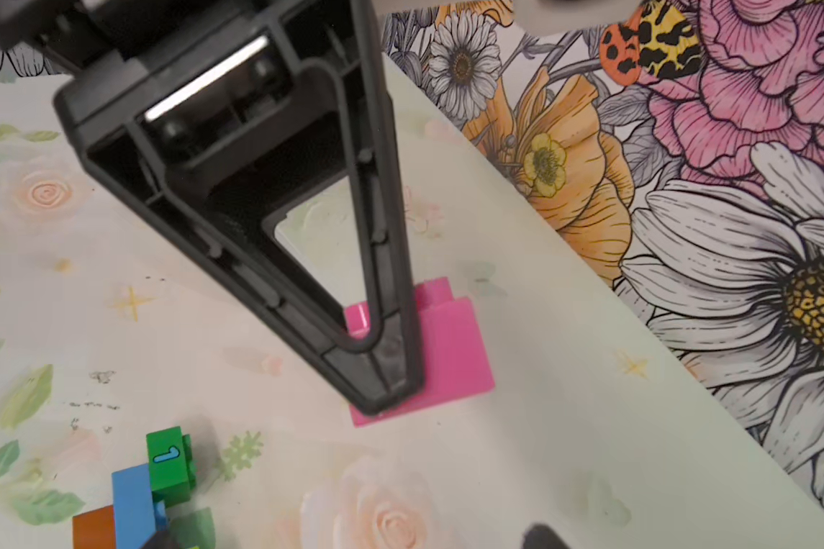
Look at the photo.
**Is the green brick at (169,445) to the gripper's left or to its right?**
left

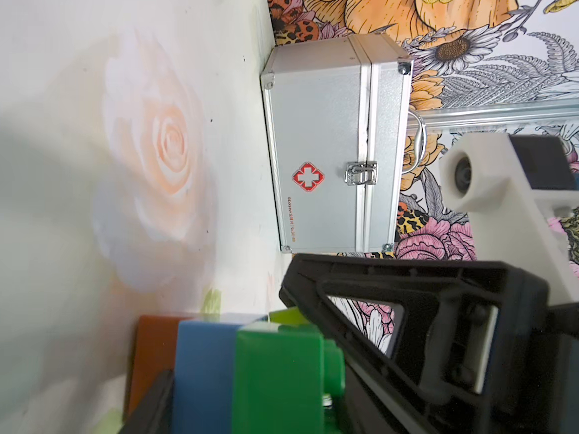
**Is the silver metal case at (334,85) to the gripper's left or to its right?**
right

